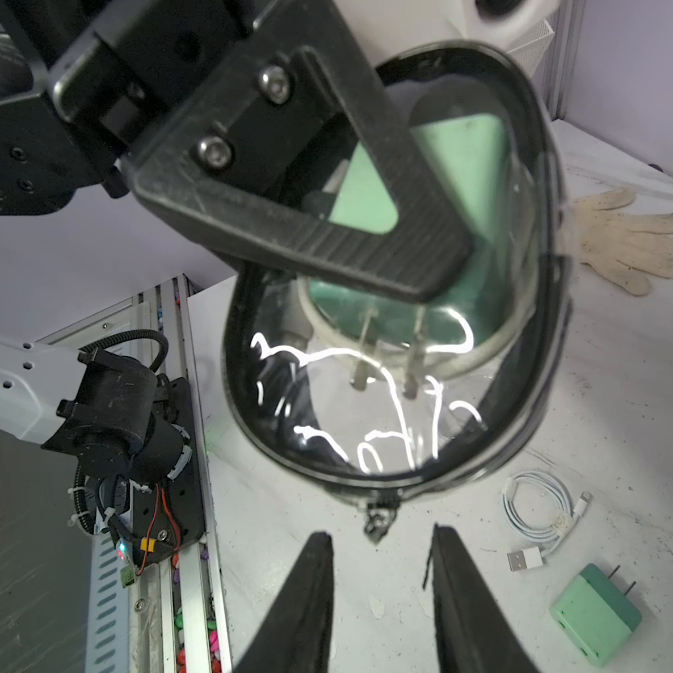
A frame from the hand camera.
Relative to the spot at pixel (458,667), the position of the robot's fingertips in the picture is higher.
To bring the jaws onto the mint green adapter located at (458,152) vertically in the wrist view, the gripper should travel 3.3 inches up.
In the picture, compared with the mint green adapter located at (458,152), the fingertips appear lower.
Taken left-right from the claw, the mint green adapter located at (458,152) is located 0.7 inches to the right.
